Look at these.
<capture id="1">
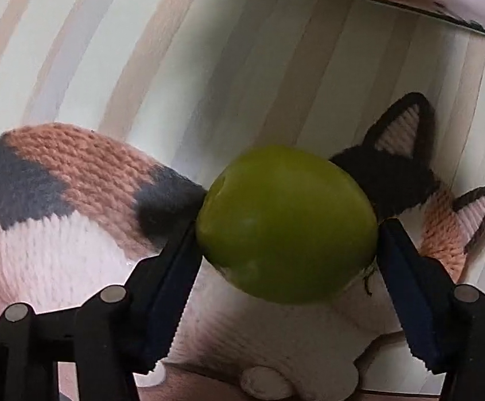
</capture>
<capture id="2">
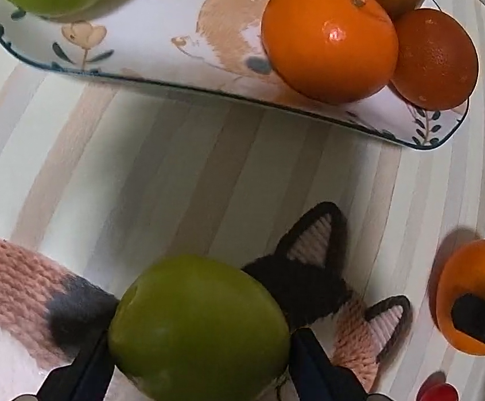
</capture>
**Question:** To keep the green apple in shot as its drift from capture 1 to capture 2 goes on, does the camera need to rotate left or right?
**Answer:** Left.

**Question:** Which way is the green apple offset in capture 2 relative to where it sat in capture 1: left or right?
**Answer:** Left.

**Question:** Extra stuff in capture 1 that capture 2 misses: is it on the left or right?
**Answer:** Left.

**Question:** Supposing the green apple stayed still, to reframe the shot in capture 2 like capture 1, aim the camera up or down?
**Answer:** Down.

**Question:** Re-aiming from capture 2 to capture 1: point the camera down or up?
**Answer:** Down.

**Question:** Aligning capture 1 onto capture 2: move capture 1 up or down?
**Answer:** Down.

